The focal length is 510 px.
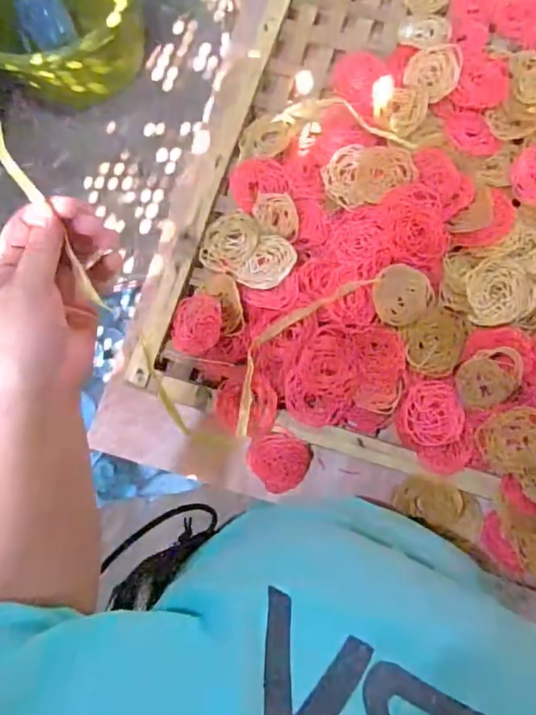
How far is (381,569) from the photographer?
1.087 feet

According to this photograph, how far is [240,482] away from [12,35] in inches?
54.47

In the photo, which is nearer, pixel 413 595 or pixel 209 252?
pixel 413 595

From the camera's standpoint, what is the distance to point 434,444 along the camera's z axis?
504mm

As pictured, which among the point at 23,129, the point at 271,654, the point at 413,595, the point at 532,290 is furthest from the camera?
the point at 23,129

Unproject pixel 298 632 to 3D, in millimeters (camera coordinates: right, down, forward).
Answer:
(16, 133, 264)

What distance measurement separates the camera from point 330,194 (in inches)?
20.95

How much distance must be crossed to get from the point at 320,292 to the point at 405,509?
0.768 ft

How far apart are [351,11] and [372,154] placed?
0.700 feet

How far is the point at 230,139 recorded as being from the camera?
0.562 m

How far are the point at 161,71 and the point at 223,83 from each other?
1.022 metres

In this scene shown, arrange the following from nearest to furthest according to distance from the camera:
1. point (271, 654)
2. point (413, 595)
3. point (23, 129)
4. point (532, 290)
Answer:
point (271, 654) < point (413, 595) < point (532, 290) < point (23, 129)

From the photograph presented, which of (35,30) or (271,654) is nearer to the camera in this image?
(271,654)

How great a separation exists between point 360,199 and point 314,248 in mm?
72

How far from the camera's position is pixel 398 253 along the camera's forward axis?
49.9 centimetres

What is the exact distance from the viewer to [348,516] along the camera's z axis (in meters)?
0.401

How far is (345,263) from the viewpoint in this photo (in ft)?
1.676

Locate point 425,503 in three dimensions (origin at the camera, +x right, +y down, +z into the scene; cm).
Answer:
(15.7, 14.3, 51.9)

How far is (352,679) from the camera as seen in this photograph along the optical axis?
251 millimetres

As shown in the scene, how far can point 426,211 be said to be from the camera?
1.653 feet

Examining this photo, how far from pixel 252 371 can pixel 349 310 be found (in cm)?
11.6

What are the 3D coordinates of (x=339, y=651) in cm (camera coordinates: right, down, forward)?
(3.5, 14.0, 26.1)

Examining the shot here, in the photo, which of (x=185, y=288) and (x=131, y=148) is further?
(x=131, y=148)
